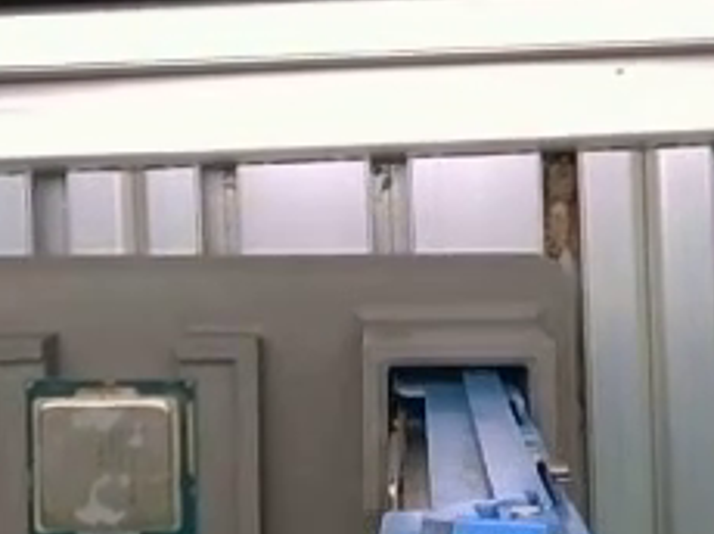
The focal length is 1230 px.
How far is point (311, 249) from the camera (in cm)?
28.7
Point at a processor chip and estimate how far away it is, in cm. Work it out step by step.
Pixel: (107, 442)
Opposite edges: (32, 465), (190, 465)
Span in pixels = 190 - 32 = 158 px
Real span ≈ 3.5 cm
Distance from the camera = focal length * real span / span in pixels = 1230 * 3.5 / 158 = 27.2 cm
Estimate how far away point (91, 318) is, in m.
0.280
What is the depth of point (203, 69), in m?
0.288
